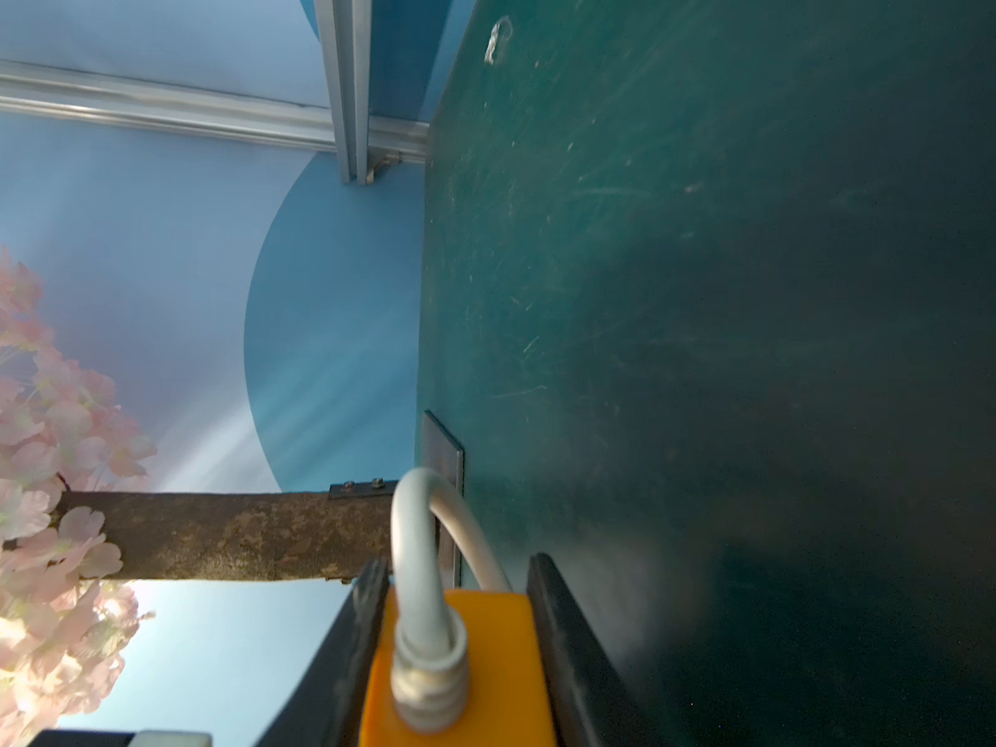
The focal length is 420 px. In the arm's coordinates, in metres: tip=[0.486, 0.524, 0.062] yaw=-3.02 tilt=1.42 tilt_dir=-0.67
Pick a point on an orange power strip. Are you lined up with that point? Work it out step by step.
Orange power strip: pixel (503, 654)
Spot straight below the gripper: (622, 585)
Gap right in the picture: about 0.023 m, after correcting for the viewing angle (in raw pixels, the point is left of the landing spot)
Gap up in the picture: about -0.005 m
Picture right, in the arm's axes = (cos(yaw), sin(yaw)) = (cos(-3.02), sin(-3.02)) = (-0.993, -0.121)
Picture up, in the arm's axes = (-sin(yaw), cos(yaw)) = (0.121, -0.993)
Move = gap right * picture right + gap up * picture up = 0.023 * (-0.993, -0.121) + (-0.005) * (0.121, -0.993) = (-0.023, 0.002) m
New position = tip + move = (0.486, 0.524) + (-0.023, 0.002) = (0.463, 0.526) m
Length of the move = sqrt((-0.023)^2 + 0.002^2) = 0.023 m
Lined up (within 0.02 m)? 0.023 >= 0.02, so no
